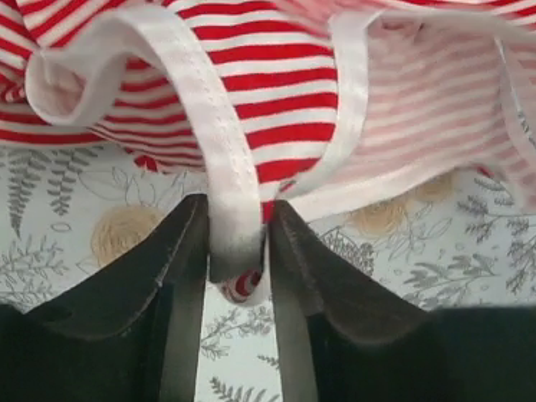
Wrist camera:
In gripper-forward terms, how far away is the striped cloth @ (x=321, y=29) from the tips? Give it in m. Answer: 0.061
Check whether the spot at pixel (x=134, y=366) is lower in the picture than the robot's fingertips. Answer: yes
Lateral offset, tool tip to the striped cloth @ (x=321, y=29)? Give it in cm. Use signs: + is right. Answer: +2.6
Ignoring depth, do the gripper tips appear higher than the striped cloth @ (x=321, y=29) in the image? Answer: no
